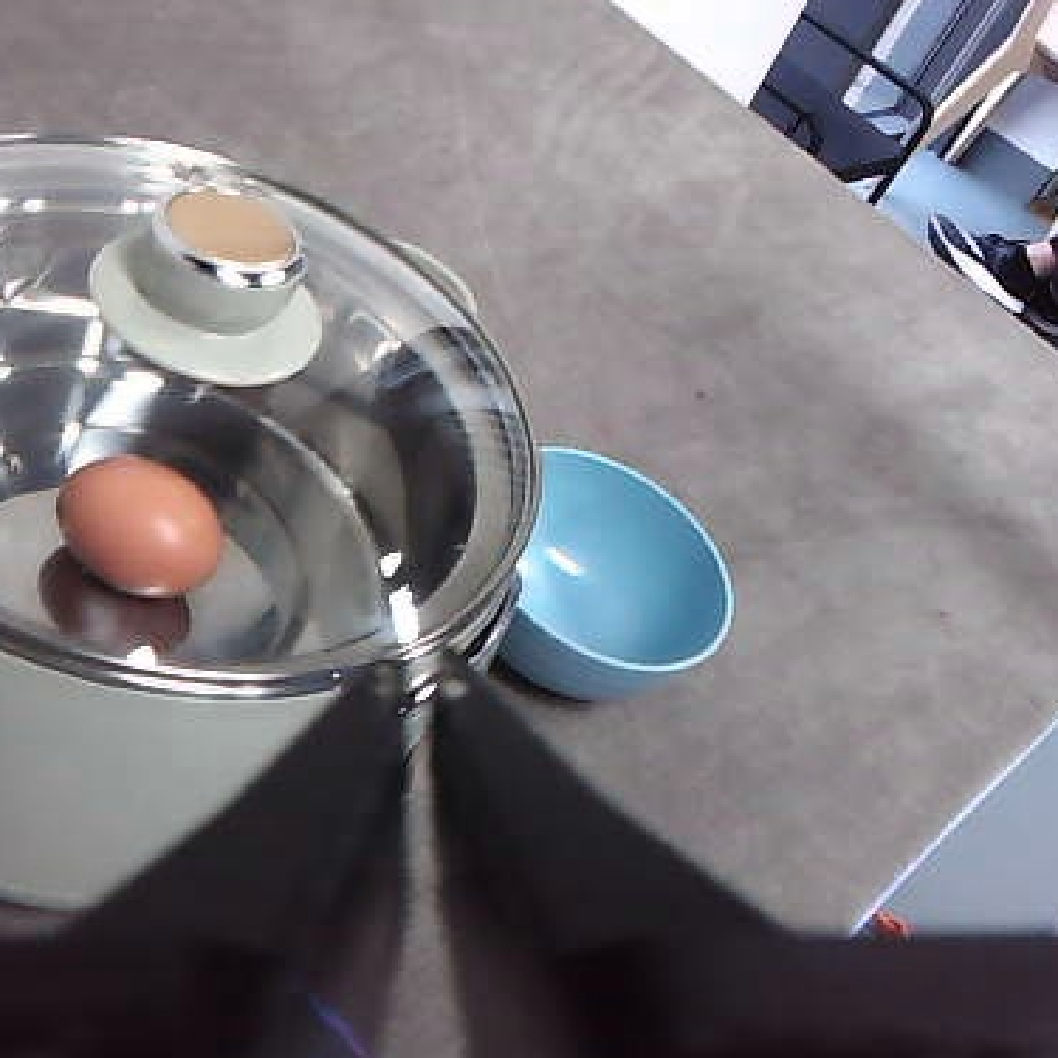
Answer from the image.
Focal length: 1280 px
Tell me the distance from the viewpoint to the egg @ <136, 520>. Answer in centimetres.
41.3 centimeters.
Could you tell me the width of the egg @ <136, 520>? Answer in centimetres.
5.8 centimeters.
dist the egg @ <136, 520> to the blue plate @ <627, 605>? Answer in centimetres.
23.7 centimeters.
